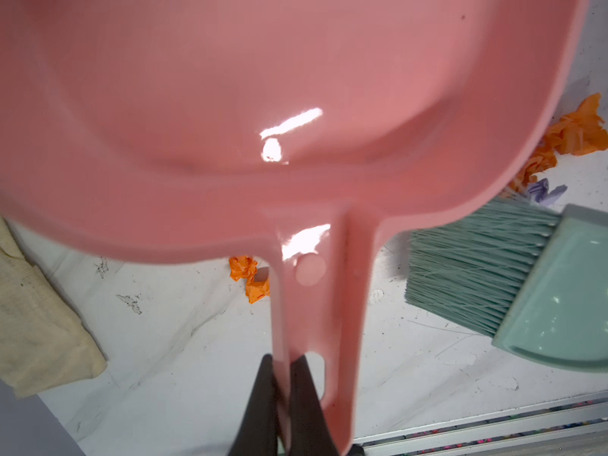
what depth is the spot at (562, 48) at
Give it in centimetres. Leave out the unit. Answer: 7.2
Is the spot at (199, 281) set back farther from the camera than the spot at (345, 94)? Answer: yes
I want to know how far the spot at (574, 255) is from the camera. Give it in centimetres. Leave out the unit. Answer: 12.6
The spot at (353, 108) vs the spot at (136, 316): is the first one nearer the camera? Answer: yes
For this image, determine the depth of the spot at (276, 406). Give it in centimetres. Leave out the unit. Answer: 8.0
Judging from the image, how far is the spot at (353, 108) from the spot at (199, 281), in centimetres? Leave out the unit. Answer: 21.3
